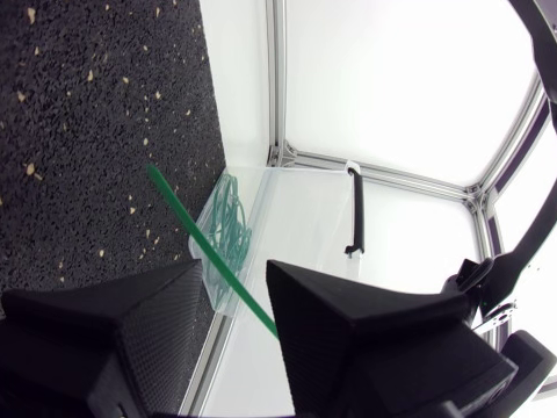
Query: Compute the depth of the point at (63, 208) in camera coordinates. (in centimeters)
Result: roughly 10.1 centimeters
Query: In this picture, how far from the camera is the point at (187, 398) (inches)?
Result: roughly 16.3 inches
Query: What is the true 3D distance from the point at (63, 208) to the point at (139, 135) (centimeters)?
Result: roughly 7.7 centimeters
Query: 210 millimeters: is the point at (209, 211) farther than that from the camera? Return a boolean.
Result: true
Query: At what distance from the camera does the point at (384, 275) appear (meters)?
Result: roughly 0.646 meters
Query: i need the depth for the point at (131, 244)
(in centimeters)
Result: roughly 17.2 centimeters
